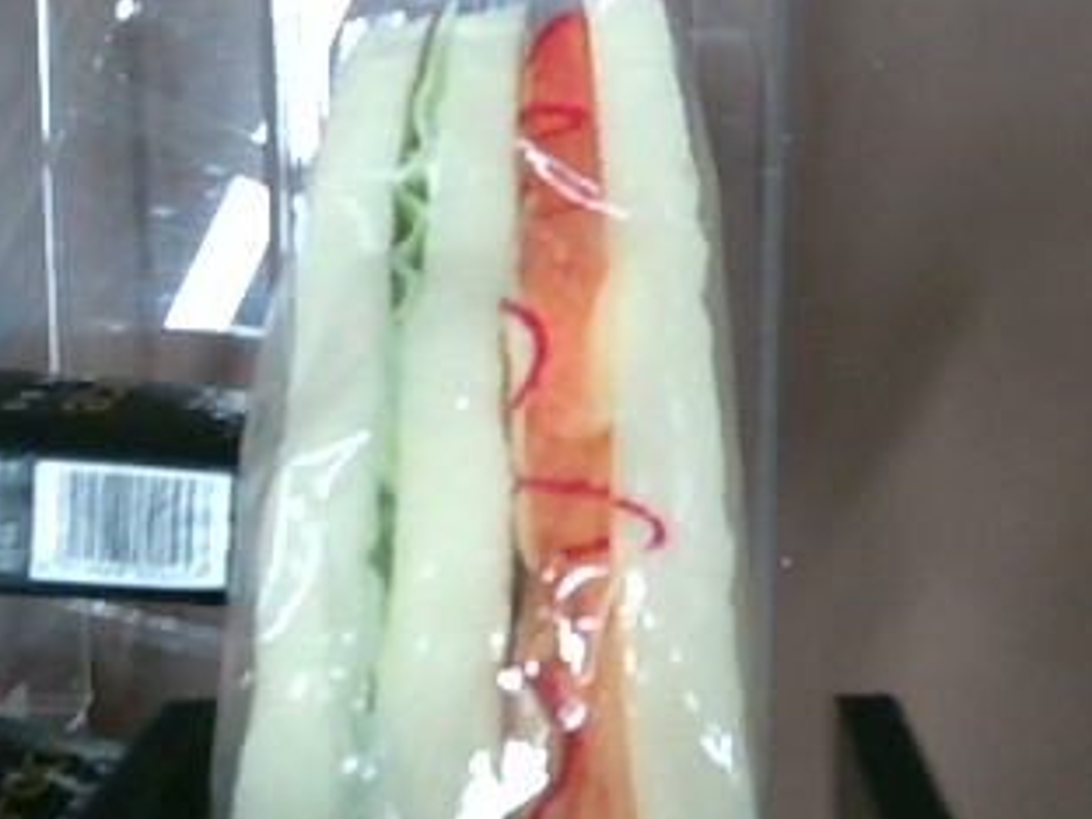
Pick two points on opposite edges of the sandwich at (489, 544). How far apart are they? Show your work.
Actual size ≈ 5.1 cm
Opposite edges: (257, 544), (736, 544)
Size in pixels = 736 − 257 = 479 px
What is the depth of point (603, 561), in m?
0.140
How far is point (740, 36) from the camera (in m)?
0.345
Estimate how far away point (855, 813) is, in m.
0.130
